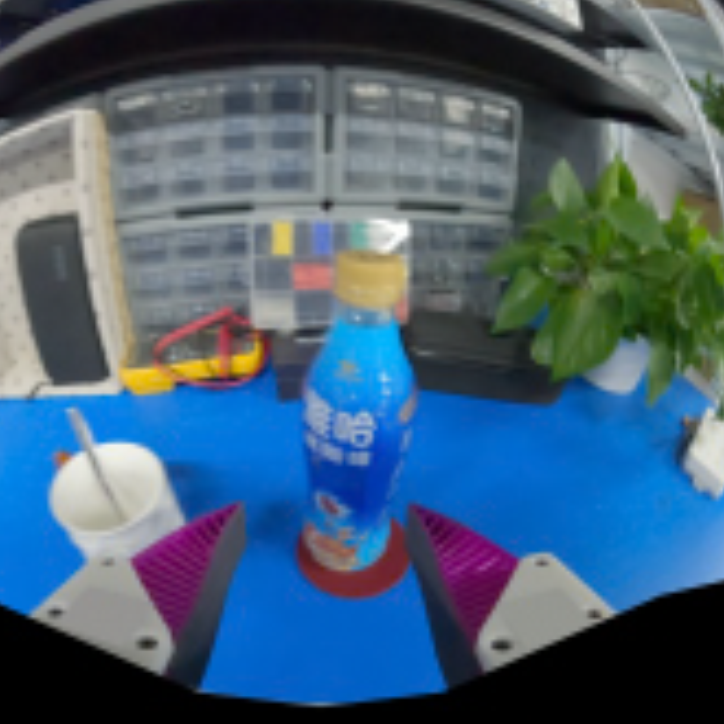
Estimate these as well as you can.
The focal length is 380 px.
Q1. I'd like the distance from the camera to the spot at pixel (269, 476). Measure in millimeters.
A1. 333 mm

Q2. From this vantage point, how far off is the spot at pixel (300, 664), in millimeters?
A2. 190 mm

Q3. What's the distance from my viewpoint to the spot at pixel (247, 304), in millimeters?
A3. 500 mm

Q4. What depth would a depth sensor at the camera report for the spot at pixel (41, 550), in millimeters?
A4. 208 mm

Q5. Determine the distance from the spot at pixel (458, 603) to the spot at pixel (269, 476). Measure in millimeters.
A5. 278 mm

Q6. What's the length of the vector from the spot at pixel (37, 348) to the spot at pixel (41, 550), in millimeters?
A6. 273 mm

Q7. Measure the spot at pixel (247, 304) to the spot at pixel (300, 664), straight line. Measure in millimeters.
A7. 433 mm

